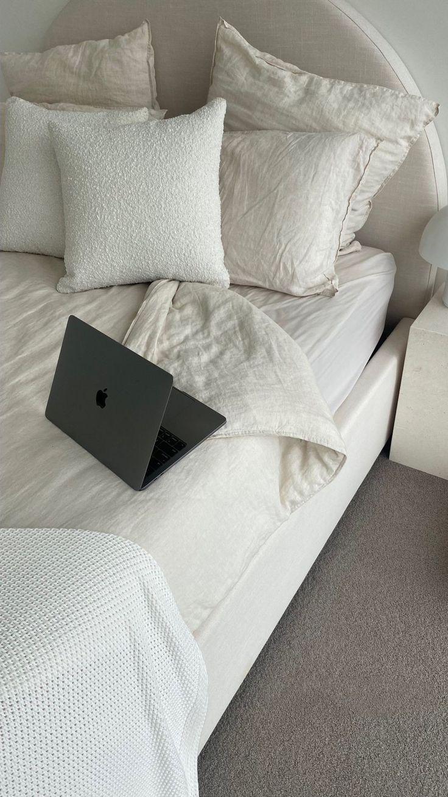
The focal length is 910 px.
1. What's the 3D distance the open laptop at (123, 406) to pixel (140, 585)?
Options: 37 centimetres | 25 centimetres | 17 centimetres
37 centimetres
2. How far away does the open laptop at (123, 406) sit from the point where this was shot?
Options: 294 centimetres | 186 centimetres | 728 centimetres | 462 centimetres
186 centimetres
3. What's the z-distance of pixel (140, 585) from the camera?
Options: 171 centimetres | 59 centimetres | 101 centimetres
171 centimetres
4. Range to the square cushion at (142, 201)?
Options: 241 centimetres | 456 centimetres
241 centimetres
